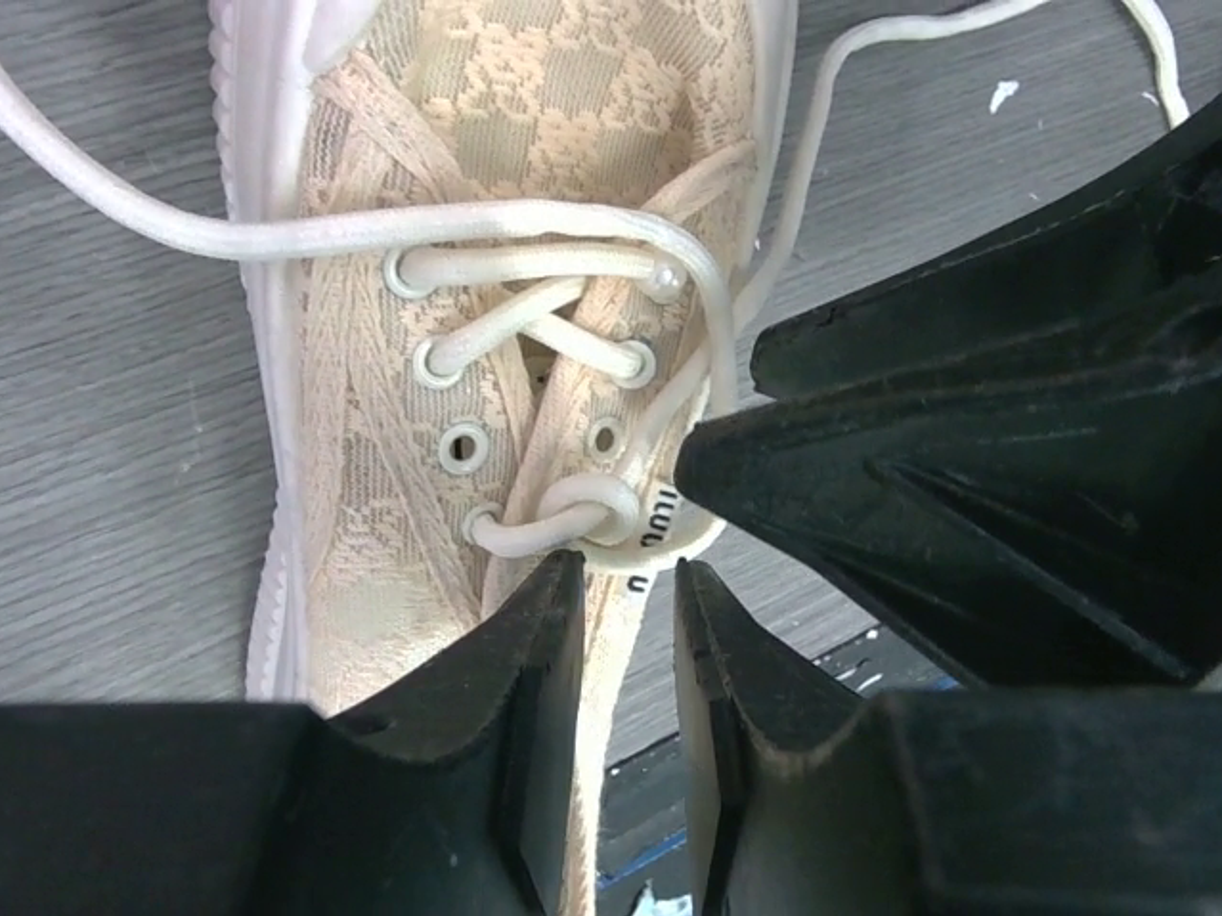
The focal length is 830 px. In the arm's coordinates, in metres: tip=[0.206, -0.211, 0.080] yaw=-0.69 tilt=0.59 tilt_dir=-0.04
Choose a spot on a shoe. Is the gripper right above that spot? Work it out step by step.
Shoe: at (500, 153)
Spot straight below the gripper: (618, 555)
Gap right in the image ≈ -0.008 m
Gap up in the image ≈ 0.066 m
Image right, in the arm's axes = (cos(yaw), sin(yaw)) = (cos(-0.69), sin(-0.69)) = (0.771, -0.637)
Image up, in the arm's axes = (-sin(yaw), cos(yaw)) = (0.637, 0.771)
Move = gap right × image right + gap up × image up = -0.008 × (0.771, -0.637) + 0.066 × (0.637, 0.771) = (0.036, 0.056) m
Goal = tip + move = (0.206, -0.211) + (0.036, 0.056) = (0.242, -0.155) m
Length of the move = √(0.036² + 0.056²) = 0.067 m
Lined up (within 0.02 m)? 0.067 ≥ 0.02, so no
